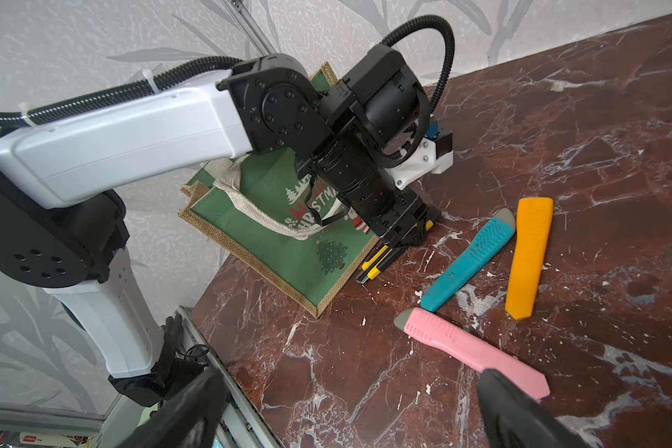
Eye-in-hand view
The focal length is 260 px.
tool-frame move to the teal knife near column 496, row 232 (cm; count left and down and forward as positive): (-18.0, 5.5, 22.3)
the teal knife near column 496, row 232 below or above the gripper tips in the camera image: above
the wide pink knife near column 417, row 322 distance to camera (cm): 31.3
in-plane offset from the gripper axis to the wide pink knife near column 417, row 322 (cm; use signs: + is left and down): (-8.1, 14.3)
